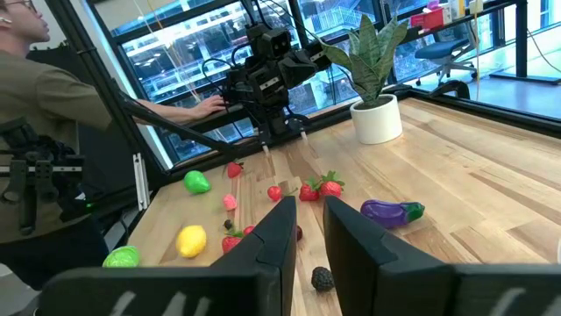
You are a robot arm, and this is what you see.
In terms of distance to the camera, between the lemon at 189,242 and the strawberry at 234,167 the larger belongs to the strawberry.
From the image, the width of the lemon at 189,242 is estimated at 1.6 inches.
